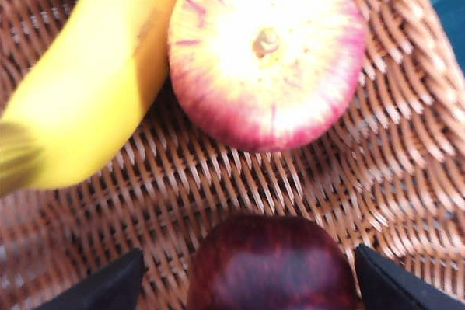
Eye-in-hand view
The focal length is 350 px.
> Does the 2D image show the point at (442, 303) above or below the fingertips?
Below
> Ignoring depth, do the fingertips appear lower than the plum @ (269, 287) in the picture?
No
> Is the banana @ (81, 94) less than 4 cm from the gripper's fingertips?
No
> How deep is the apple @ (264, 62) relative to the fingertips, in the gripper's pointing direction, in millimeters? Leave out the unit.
13
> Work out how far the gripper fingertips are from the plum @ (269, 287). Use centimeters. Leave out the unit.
1.8
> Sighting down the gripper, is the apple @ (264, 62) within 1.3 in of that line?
No
